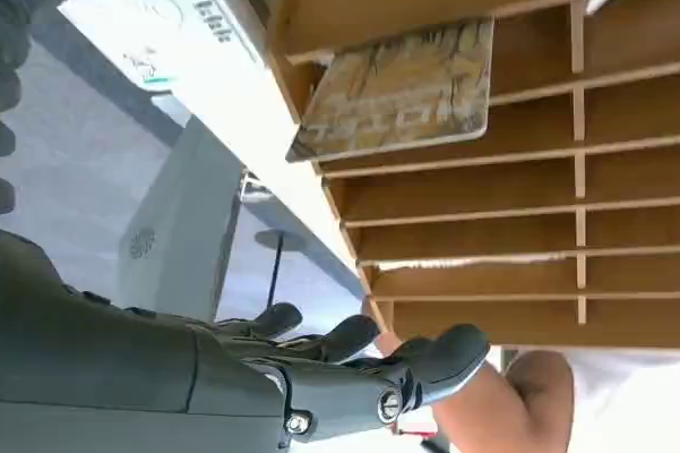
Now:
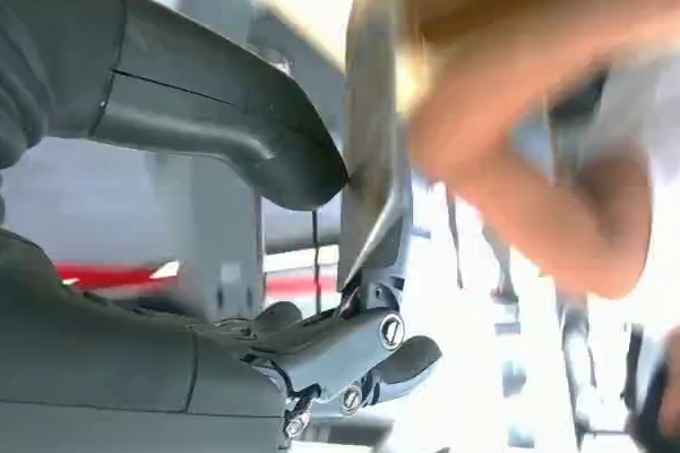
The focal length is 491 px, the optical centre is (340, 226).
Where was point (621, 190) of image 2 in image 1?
[551, 391]
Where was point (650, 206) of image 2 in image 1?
[573, 412]
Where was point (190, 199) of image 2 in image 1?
[155, 294]
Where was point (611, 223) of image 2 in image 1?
[539, 420]
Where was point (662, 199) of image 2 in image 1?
[584, 408]
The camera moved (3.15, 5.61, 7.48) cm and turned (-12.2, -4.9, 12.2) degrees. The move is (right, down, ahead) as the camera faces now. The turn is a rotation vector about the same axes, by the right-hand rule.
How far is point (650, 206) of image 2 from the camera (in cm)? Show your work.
Same point in image 1: (573, 412)
Lens distortion: small
With the camera's turn undone = (573, 412) rotated by (12.2, 4.9, -12.2) degrees = (638, 250)
Parallax in y = 250 - 206 = 44 px
Pixels from centre = 250 - 226 = 24 px
Depth = (focal length * move down - pixels from centre * move ahead) / parallax = (491 * 5.61 - 24 * 7.48) / 44 = (2754.51 - 179.52) / 44 = 2574.99 / 44 = 58.5 cm
